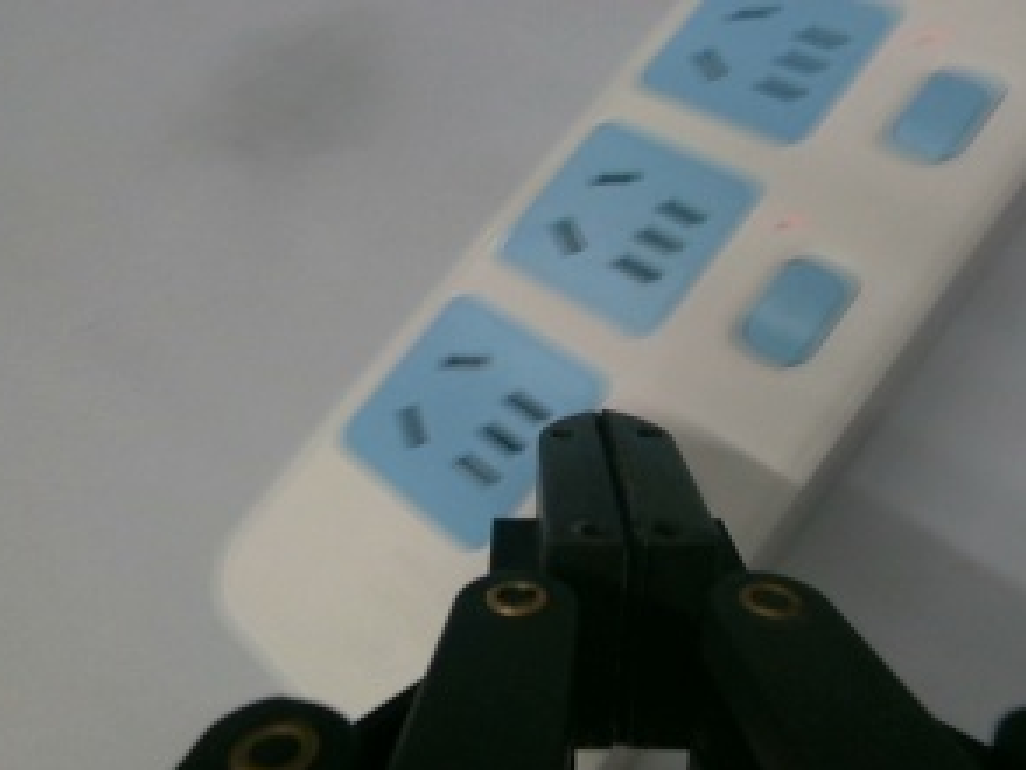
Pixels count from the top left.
Does moving the blue switch near column 947, row 113 rightward, as the camera sees it, eat into the gap between it and the power strip near column 698, row 285? -> no
If you cut the photo vertically between the blue switch near column 947, row 113 and the power strip near column 698, row 285, would the power strip near column 698, row 285 be on the left-hand piece? -> yes
Suppose the image is rotated 180 degrees. Which of the blue switch near column 947, row 113 or the power strip near column 698, row 285 would end up nearer the top edge? -> the power strip
